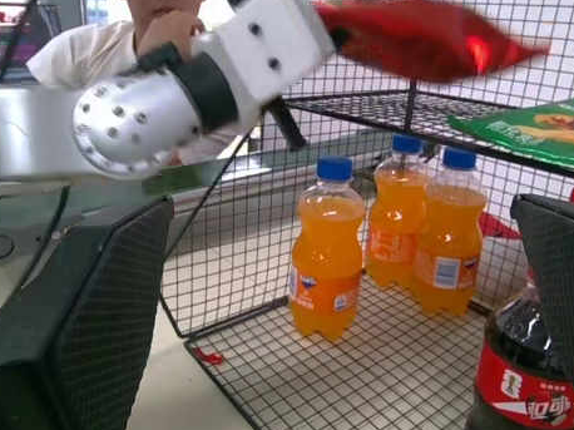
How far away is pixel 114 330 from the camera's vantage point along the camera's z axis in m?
0.072

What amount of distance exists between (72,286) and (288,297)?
39.6 centimetres

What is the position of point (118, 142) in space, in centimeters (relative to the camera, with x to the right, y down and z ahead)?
(-8.6, -3.7, 25.2)

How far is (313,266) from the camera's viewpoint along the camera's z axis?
421 mm

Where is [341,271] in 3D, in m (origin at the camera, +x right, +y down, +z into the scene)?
(0.046, 0.047, 0.420)

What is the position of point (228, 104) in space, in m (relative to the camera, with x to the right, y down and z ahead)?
(-0.032, -0.060, 0.270)

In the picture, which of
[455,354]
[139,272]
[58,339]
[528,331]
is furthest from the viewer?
[455,354]

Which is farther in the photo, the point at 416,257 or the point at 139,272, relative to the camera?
the point at 416,257

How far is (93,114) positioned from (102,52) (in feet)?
2.686

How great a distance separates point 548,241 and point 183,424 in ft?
1.052

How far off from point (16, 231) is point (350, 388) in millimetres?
328

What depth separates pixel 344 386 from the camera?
0.395 m

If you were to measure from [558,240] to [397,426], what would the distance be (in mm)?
311

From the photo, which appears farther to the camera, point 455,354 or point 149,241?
point 455,354

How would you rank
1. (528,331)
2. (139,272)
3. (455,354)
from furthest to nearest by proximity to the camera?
(455,354) → (528,331) → (139,272)

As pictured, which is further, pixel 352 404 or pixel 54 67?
pixel 54 67

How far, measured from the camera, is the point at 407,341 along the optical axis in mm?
450

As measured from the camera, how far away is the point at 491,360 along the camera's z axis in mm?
300

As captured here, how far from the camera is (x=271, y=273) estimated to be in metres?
0.546

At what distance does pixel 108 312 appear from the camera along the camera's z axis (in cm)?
7.0

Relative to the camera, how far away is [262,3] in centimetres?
24.0

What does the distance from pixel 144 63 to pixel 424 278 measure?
1.079ft

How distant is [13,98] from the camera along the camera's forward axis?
9.61 inches
